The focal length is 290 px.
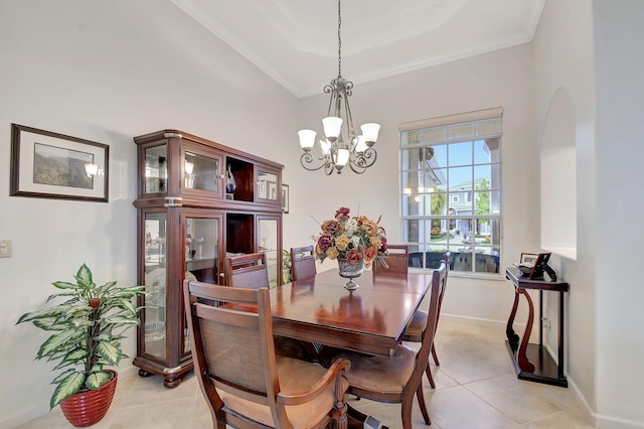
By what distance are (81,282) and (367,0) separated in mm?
3603

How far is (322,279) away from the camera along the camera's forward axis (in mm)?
2594

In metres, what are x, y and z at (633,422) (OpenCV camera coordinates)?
(1.89, 1.26, 1.73)

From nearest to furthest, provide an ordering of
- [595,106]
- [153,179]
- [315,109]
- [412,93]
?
1. [595,106]
2. [153,179]
3. [412,93]
4. [315,109]

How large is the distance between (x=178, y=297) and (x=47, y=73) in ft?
6.01

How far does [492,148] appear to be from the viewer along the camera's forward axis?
363cm

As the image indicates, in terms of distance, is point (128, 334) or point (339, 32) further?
point (339, 32)

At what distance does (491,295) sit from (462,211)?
109cm

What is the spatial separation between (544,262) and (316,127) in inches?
141

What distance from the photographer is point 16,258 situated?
1849 millimetres

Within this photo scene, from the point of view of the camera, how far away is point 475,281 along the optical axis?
3.64 m

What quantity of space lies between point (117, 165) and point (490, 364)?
145 inches

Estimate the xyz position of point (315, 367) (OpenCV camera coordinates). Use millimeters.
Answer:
(-35, 824, 1547)

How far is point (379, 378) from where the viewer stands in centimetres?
153

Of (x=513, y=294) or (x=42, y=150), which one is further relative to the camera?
(x=513, y=294)

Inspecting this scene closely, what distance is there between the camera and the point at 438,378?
7.77ft

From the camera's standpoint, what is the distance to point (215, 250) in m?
2.65

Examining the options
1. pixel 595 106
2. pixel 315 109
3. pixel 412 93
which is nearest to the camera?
pixel 595 106

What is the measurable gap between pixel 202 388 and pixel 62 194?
181cm

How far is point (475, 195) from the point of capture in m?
3.72

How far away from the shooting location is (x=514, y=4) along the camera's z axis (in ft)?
9.70

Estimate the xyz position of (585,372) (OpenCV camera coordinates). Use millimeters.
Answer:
(1829, 1095, 1990)

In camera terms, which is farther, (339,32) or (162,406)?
(339,32)
